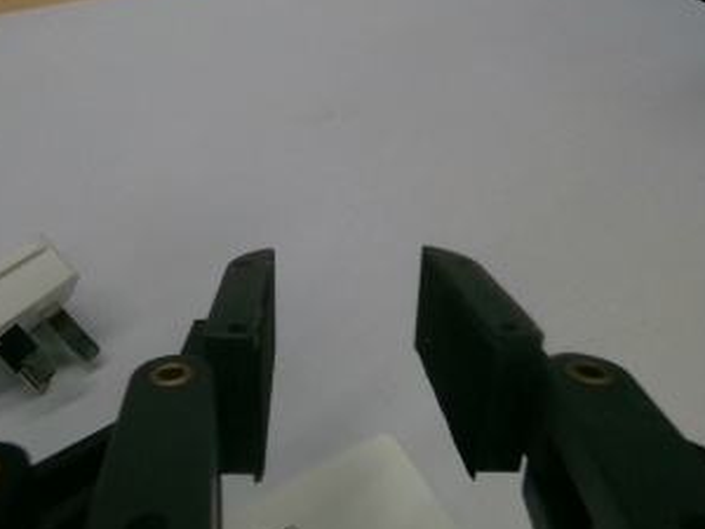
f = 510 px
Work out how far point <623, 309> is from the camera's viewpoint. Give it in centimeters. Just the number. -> 21.5
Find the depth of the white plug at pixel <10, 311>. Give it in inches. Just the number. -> 4.9
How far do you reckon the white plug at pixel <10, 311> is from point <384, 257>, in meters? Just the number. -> 0.133
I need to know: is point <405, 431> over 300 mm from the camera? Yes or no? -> No
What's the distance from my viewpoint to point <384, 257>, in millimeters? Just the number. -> 208
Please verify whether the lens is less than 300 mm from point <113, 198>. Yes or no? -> Yes
